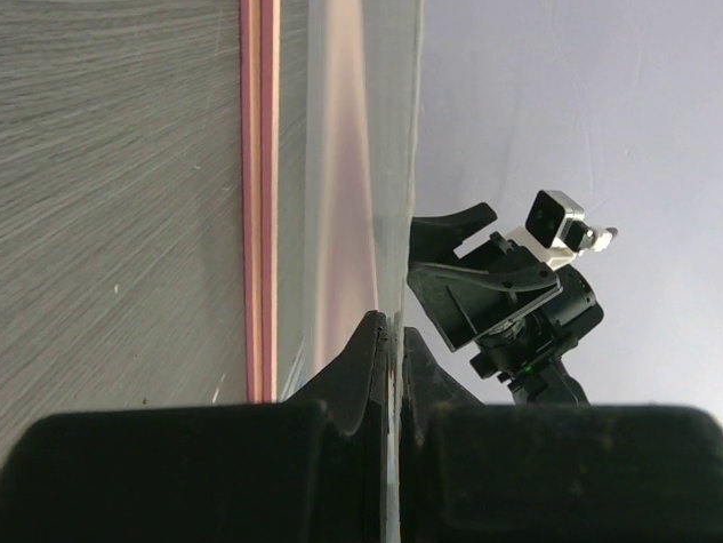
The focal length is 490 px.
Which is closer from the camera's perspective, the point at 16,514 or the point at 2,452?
the point at 16,514

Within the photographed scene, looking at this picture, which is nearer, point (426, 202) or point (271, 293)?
point (271, 293)

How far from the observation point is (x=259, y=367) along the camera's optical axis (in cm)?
44.5

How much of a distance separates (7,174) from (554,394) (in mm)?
427

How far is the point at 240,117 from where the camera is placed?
35.4 cm

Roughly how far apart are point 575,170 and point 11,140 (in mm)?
580

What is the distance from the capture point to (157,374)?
0.277 m

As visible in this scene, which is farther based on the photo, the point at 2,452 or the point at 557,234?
the point at 557,234

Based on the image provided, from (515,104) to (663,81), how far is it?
170 millimetres

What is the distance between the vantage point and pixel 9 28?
15.7 cm

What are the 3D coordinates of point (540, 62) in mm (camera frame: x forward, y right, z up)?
(541, 203, 237)

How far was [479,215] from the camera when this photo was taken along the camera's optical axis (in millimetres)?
440

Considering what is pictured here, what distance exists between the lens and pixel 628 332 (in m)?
0.697

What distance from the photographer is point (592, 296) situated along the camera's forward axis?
45.9 cm

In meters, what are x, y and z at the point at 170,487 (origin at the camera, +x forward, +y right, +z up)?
(0.032, -0.012, -0.014)

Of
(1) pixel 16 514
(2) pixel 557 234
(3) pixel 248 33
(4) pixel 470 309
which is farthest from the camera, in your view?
(2) pixel 557 234

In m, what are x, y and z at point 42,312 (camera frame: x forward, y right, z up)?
(0.185, -0.113, -0.015)

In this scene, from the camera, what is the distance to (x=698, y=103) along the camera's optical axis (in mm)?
542

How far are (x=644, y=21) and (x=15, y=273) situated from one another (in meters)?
0.605

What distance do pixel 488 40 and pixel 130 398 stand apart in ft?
1.629

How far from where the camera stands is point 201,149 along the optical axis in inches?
11.69

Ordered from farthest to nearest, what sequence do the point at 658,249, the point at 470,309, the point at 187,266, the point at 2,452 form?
the point at 658,249 → the point at 470,309 → the point at 187,266 → the point at 2,452

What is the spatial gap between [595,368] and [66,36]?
0.760 metres
